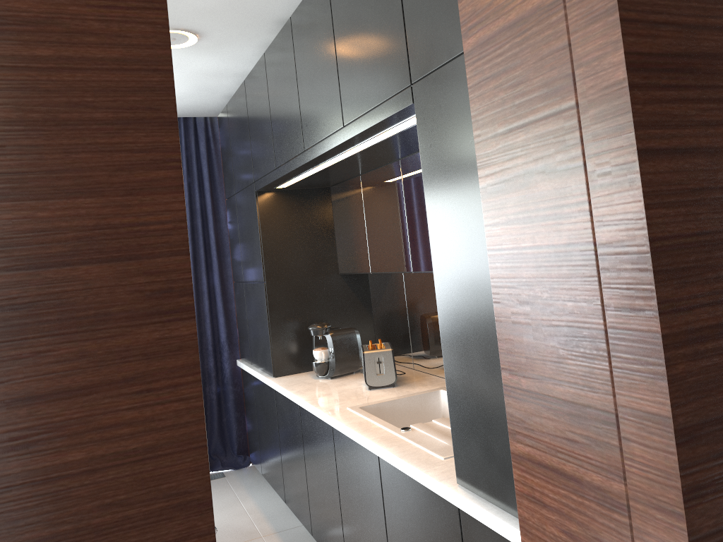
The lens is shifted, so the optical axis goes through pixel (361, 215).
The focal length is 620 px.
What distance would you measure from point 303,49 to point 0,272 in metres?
2.25

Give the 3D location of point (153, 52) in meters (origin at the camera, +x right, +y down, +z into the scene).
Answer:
(-0.22, -0.18, 0.67)

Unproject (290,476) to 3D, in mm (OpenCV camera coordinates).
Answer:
(-395, 1451, 3471)

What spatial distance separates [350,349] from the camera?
3.50 meters

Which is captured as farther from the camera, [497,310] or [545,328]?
[497,310]

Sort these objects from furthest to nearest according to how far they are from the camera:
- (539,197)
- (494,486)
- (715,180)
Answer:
1. (494,486)
2. (539,197)
3. (715,180)

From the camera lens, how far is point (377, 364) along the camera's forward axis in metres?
3.09

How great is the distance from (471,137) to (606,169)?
61 centimetres

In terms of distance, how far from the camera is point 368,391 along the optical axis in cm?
306

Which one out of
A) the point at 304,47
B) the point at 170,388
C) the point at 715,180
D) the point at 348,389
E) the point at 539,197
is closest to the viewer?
the point at 170,388

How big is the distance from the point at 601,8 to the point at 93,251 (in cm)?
81

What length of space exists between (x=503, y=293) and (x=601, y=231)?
0.31 meters

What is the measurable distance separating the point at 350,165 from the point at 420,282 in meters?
0.76

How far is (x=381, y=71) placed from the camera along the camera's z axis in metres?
2.02

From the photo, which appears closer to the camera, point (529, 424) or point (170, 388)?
point (170, 388)

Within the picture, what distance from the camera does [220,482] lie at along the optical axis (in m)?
4.20

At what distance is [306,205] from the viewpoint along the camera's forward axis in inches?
151

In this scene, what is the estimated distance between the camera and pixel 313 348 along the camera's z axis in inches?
141

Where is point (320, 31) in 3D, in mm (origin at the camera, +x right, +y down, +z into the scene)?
(-166, -740, 2509)

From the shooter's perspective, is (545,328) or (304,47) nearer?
(545,328)

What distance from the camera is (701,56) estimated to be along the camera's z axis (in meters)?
1.00

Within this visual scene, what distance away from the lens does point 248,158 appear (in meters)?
3.82

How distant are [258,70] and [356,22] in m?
1.39
